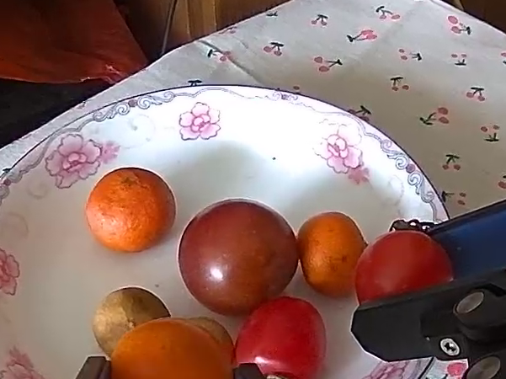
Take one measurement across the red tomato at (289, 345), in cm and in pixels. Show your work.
True size ≈ 2.8 cm
Endpoints: (249, 316), (319, 367)
Size in the image = √((319 − 249)² + (367 − 316)²) = 87 px
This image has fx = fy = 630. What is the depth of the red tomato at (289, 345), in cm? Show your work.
Distance from the camera = focal length × true size ÷ size in the image = 630 × 2.8 ÷ 87 = 20.3 cm
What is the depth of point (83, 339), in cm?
22.6
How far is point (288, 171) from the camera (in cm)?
27.1
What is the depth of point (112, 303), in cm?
21.2
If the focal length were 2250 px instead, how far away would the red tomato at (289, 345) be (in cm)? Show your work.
Distance from the camera = focal length × true size ÷ size in the image = 2250 × 2.8 ÷ 87 = 72.4 cm
